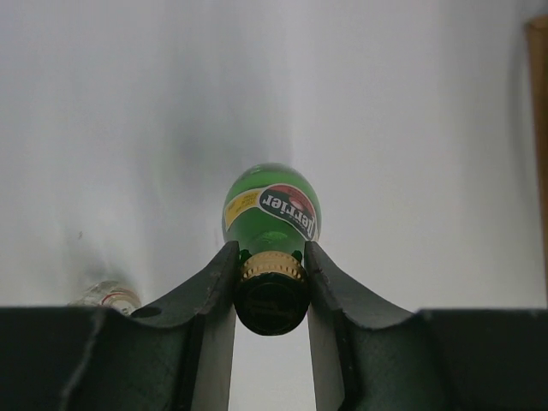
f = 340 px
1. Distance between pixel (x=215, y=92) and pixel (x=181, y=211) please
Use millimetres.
121
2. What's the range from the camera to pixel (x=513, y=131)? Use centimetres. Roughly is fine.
36
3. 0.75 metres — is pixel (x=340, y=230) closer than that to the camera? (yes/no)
Yes
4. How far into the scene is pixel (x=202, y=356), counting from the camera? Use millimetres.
66
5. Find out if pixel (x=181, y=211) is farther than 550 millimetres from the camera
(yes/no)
No
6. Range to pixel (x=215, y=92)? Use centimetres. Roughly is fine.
32
